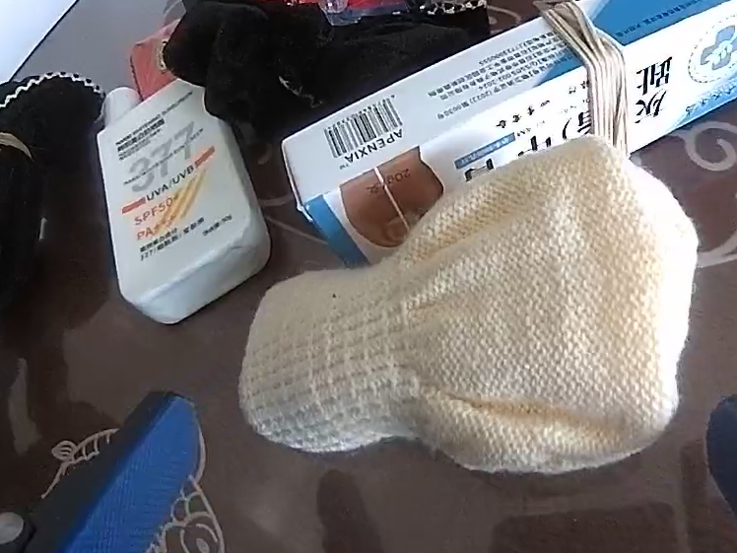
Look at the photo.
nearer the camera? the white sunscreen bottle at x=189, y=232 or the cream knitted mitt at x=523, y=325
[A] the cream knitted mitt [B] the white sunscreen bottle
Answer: [A]
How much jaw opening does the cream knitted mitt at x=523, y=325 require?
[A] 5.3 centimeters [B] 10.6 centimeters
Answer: [A]
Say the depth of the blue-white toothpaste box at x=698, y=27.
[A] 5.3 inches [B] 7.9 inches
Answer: [A]
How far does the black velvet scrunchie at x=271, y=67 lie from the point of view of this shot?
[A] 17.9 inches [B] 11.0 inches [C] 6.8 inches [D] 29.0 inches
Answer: [C]
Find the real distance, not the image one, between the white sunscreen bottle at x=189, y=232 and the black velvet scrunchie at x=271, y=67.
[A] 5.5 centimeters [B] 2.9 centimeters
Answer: [A]
